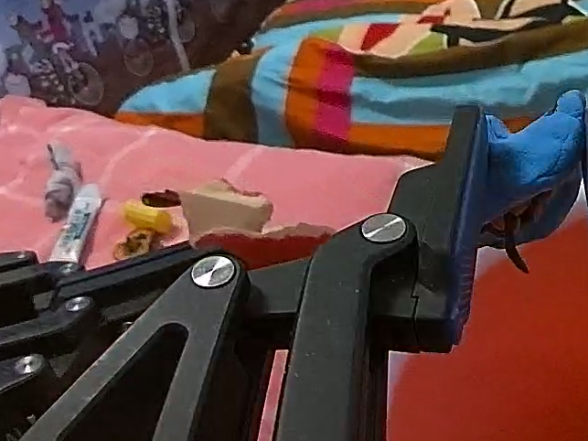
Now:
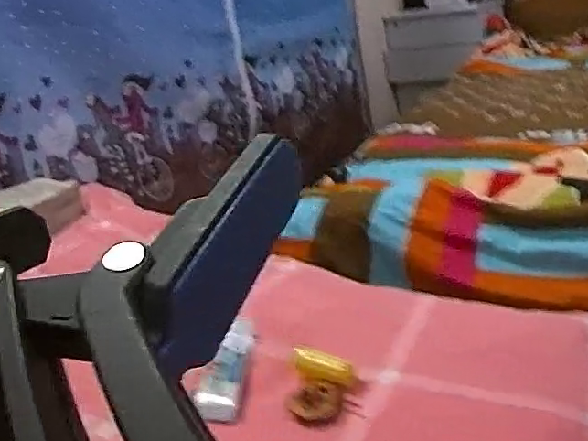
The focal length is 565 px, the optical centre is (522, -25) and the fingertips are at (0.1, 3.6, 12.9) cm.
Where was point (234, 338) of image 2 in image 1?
[84, 200]
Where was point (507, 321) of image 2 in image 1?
[322, 164]
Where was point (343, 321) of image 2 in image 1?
[179, 175]
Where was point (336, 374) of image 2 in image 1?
[153, 222]
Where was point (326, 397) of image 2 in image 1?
[143, 243]
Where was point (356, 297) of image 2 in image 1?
[196, 153]
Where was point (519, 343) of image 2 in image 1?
[331, 185]
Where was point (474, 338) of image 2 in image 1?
[287, 182]
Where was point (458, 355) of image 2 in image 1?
[266, 197]
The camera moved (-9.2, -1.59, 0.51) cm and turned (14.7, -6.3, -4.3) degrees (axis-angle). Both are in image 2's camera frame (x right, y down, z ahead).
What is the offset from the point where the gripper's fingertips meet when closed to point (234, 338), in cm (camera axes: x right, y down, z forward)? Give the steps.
In image 1: (84, 200)
Lens distortion: too large to triangulate
Depth by eye ≈ 22.3 cm
Right of the camera ≈ -15.2 cm
Down from the camera ≈ 19.1 cm
From the fingertips = (right, down, depth) − fingertips = (-15.2, 19.1, 22.3) − (0.1, 3.6, 12.9) = (-15.3, 15.5, 9.4) cm
If I closed now, would that point be between the fingertips? no
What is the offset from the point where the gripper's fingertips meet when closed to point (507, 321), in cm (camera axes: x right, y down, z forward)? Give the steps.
In image 1: (322, 164)
Lens distortion: too large to triangulate
Depth by eye ≈ 28.5 cm
Right of the camera ≈ -0.9 cm
Down from the camera ≈ 20.2 cm
From the fingertips = (right, down, depth) − fingertips = (-0.9, 20.2, 28.5) − (0.1, 3.6, 12.9) = (-1.0, 16.6, 15.6) cm
If I closed now, would that point be between the fingertips? no
